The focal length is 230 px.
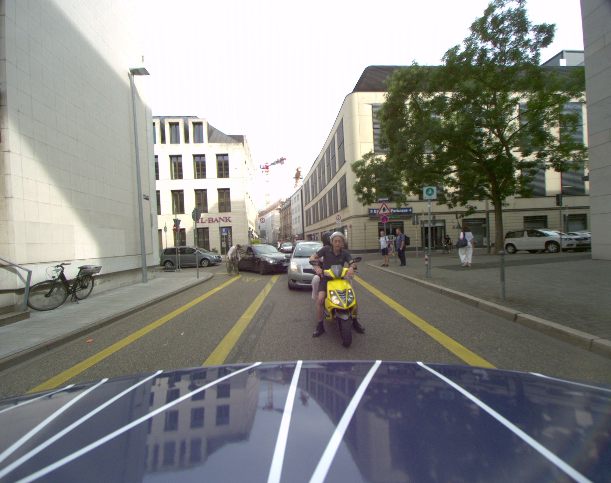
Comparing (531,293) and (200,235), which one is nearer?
(531,293)

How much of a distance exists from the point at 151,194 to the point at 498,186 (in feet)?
65.5

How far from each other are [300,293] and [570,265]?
10.2m

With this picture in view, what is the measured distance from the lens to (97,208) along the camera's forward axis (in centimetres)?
738

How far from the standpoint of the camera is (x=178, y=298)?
7.65 metres

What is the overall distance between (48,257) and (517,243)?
77.4ft

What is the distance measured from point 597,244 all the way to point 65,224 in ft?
58.1

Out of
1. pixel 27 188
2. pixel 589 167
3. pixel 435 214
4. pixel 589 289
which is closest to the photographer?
pixel 27 188

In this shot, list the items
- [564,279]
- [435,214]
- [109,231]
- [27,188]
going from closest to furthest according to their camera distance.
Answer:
[27,188], [564,279], [109,231], [435,214]

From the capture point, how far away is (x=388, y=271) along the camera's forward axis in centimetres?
1099

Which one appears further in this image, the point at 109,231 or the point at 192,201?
the point at 192,201

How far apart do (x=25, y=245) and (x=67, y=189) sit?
1.93 metres

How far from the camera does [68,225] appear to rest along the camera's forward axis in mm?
6376

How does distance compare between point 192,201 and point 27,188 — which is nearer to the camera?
point 27,188

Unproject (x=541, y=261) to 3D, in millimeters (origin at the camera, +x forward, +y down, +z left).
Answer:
(10314, 893, -10206)

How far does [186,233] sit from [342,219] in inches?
744

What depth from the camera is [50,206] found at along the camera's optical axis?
5888 mm

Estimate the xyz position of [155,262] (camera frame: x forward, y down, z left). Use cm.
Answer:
(1053, 98, 691)

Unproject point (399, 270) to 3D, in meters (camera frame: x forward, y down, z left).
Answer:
(10.94, 1.35, -4.36)

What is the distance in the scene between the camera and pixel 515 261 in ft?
35.7

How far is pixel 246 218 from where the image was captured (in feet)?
81.9

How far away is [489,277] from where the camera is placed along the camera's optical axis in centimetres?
781

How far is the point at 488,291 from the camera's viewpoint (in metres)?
6.20
